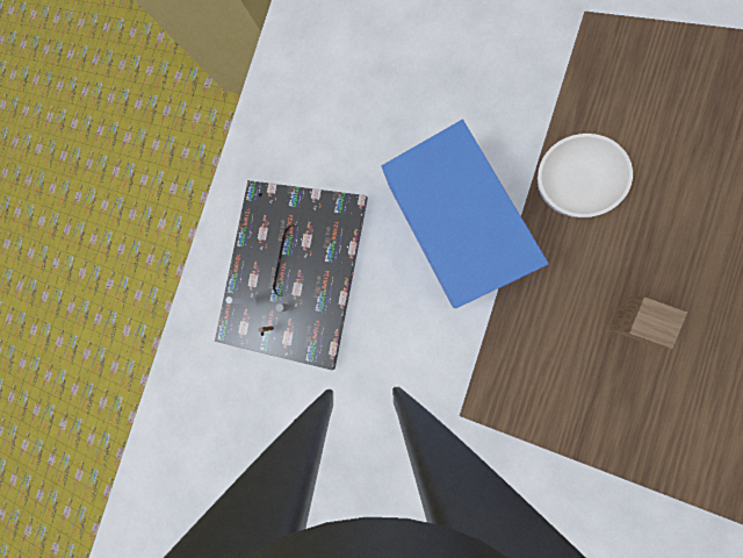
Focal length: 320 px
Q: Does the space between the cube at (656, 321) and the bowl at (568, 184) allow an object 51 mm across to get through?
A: Yep
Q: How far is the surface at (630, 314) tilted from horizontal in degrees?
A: 89
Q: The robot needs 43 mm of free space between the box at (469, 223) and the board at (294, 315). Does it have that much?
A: Nope
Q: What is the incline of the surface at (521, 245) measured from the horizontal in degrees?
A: 0
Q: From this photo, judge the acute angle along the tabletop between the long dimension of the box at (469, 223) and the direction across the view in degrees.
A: 64
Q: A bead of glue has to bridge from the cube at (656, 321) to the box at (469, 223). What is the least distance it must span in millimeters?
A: 90
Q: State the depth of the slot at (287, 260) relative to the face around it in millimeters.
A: 7
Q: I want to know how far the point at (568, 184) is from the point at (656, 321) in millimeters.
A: 153
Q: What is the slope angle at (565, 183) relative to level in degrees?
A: 0
